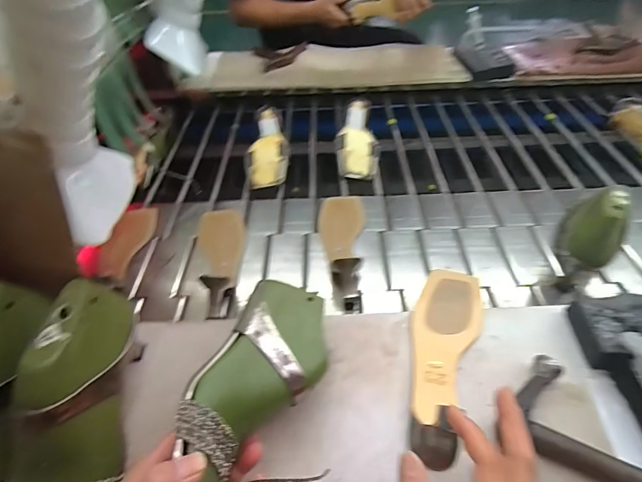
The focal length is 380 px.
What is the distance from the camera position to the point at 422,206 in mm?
694

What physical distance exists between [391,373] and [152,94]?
0.856 m

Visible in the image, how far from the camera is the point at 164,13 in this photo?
0.729 metres

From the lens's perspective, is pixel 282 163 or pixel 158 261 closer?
pixel 158 261

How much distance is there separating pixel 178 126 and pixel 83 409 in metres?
0.743

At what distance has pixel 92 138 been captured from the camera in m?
0.458

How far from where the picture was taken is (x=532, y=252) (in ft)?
2.017

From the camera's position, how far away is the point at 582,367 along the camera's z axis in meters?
0.412

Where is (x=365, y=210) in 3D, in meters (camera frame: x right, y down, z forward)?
(0.081, -0.056, 0.679)

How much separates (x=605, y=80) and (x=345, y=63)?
696mm

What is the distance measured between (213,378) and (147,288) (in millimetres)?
324

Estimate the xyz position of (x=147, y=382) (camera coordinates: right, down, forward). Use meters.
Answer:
(-0.190, 0.154, 0.410)

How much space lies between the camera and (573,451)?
0.347 m

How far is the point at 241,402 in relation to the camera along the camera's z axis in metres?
0.311

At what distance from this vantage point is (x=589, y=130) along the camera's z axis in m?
0.881

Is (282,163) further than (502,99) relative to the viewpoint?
No

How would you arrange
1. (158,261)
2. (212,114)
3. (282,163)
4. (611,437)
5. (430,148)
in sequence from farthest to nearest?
(212,114) → (430,148) → (282,163) → (158,261) → (611,437)

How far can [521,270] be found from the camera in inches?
22.99

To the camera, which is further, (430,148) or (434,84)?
(434,84)

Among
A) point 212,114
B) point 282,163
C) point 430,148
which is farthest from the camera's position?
point 212,114

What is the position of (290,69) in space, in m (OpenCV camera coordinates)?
(-0.083, -0.467, 1.021)

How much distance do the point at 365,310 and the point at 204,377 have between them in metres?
0.280

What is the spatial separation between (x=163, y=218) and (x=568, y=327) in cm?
64.5
